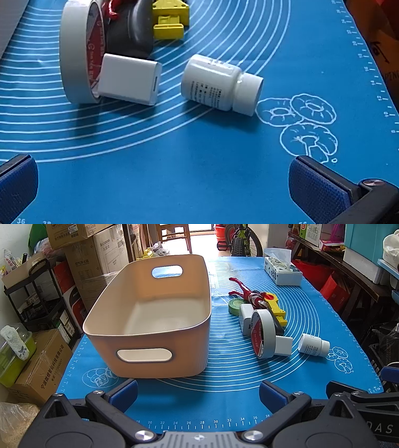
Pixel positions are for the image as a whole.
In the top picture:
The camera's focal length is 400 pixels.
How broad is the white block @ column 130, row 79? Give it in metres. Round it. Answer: 0.05 meters
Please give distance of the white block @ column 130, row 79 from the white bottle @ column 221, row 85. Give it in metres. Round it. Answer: 0.07 meters
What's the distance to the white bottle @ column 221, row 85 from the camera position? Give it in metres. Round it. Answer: 0.30 meters
